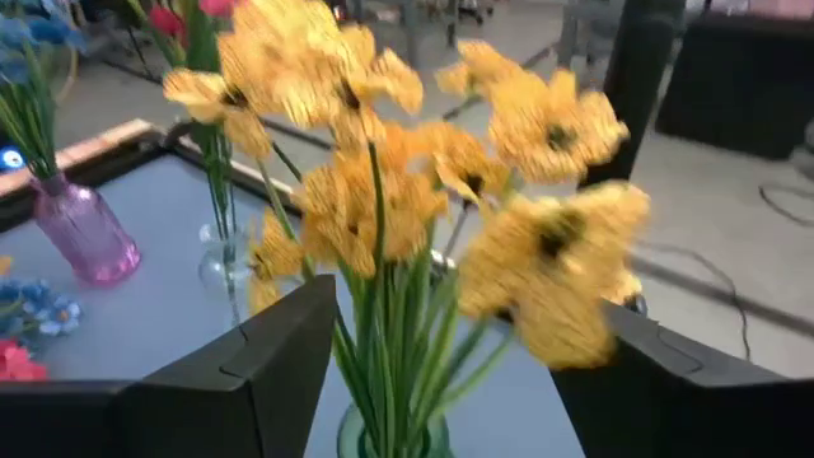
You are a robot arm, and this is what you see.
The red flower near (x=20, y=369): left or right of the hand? Left.
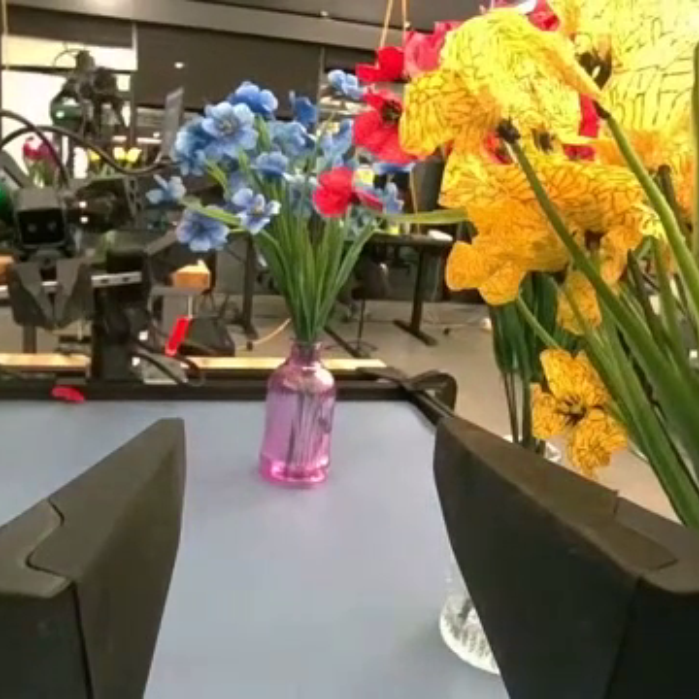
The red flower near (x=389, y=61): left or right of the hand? Right.
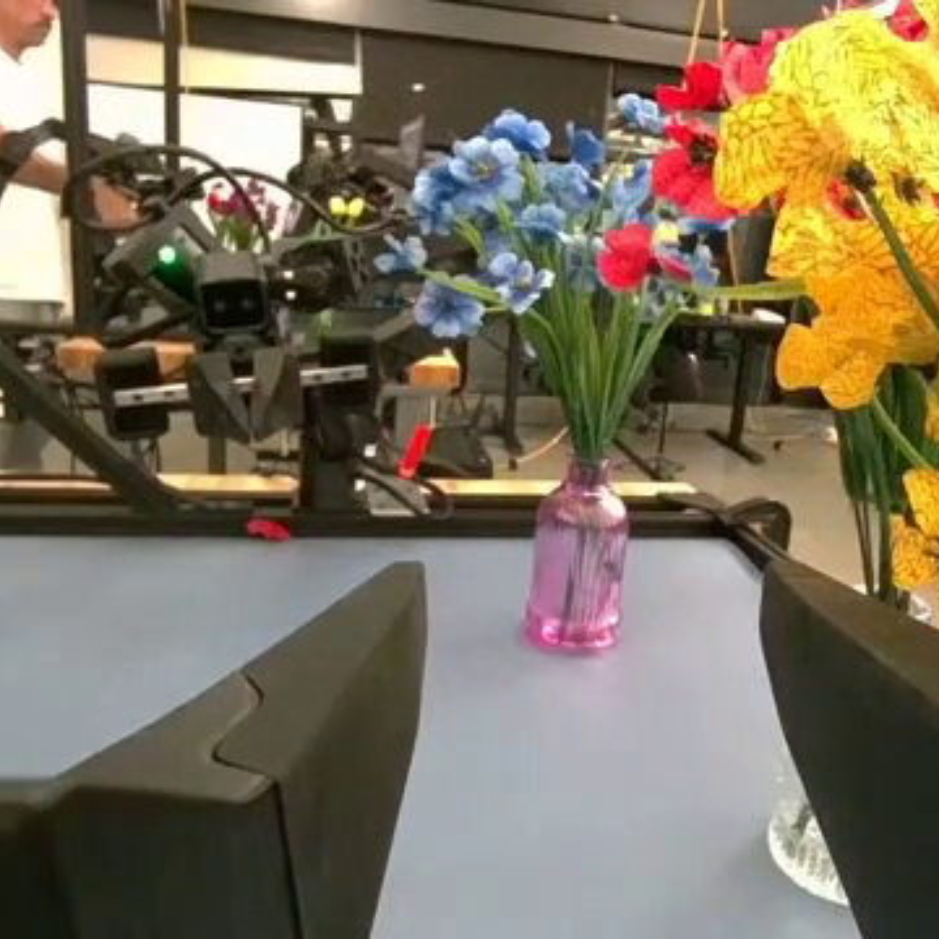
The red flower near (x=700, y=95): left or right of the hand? Right.
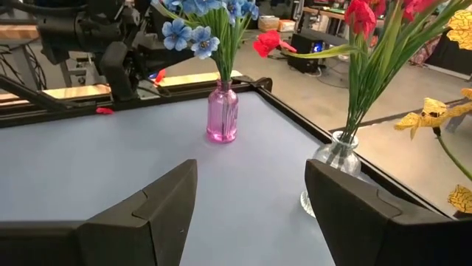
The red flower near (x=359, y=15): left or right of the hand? Right.
